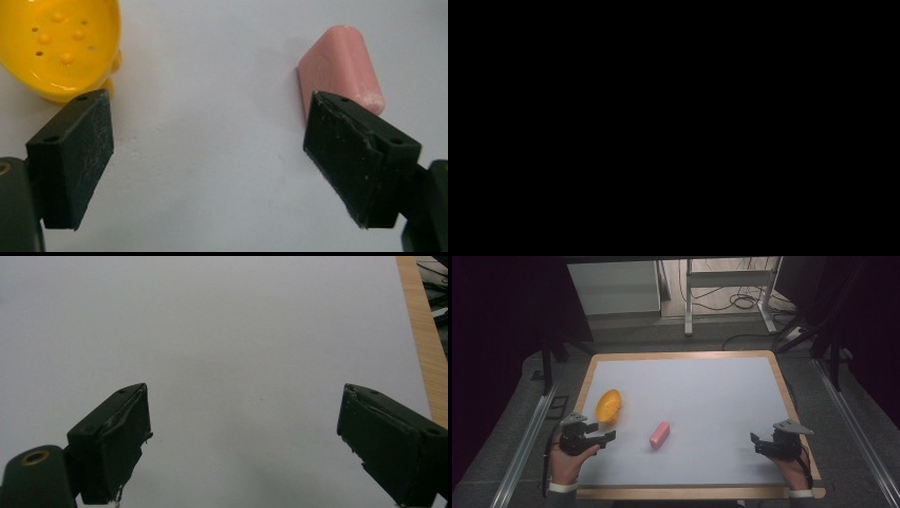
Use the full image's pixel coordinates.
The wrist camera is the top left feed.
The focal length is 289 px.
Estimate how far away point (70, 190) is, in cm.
7.7
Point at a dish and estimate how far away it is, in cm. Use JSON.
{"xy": [52, 21], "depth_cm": 19.2}
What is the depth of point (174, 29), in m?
0.248
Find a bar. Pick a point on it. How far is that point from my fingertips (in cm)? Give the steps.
Where the fingertips would meet: at (203, 103), depth ≈ 10.8 cm
Bar: at (341, 67), depth ≈ 19.9 cm
Ahead = object depth - fingertip depth = 19.9 - 10.8 = 9.1 cm
Right of the fingertips ≈ 10.0 cm
Down from the fingertips ≈ -2.9 cm
Distance = sqrt(ahead^2 + right^2 + down^2) = sqrt(9.1^2 + 10.0^2 + (-2.9)^2) = 13.8 cm
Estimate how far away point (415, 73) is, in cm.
29.6
